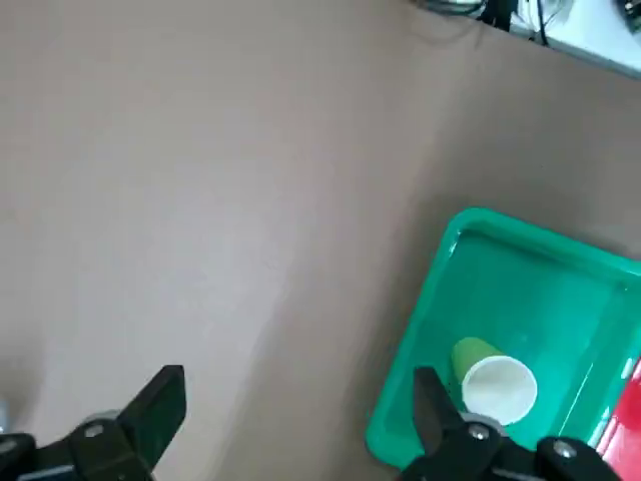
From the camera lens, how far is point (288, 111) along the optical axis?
0.469m

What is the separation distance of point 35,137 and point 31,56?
0.321 ft

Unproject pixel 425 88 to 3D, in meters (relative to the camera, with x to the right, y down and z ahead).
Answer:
(0.122, -0.187, 0.459)

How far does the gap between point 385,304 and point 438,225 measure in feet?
0.383

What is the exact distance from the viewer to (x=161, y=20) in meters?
0.465

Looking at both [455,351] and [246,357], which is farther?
[246,357]

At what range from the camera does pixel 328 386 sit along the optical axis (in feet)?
1.649

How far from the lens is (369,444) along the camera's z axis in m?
0.479

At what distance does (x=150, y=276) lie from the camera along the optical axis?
0.499 meters

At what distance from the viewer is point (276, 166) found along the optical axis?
0.477 meters

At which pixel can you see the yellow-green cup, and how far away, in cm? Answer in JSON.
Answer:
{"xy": [493, 385], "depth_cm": 39.8}

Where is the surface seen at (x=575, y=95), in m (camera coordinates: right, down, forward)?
(0.296, -0.176, 0.451)

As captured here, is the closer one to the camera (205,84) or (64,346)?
(205,84)

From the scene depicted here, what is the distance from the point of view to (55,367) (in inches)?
20.40

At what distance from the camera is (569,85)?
450 mm

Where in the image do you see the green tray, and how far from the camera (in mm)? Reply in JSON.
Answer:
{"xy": [441, 302], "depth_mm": 483}

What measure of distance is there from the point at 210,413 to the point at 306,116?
403 mm

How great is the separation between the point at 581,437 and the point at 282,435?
0.367 m
